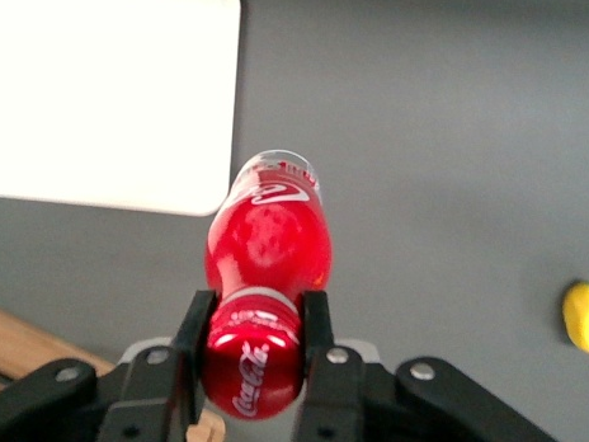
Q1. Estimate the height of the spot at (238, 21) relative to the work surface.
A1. Roughly 0.0 in

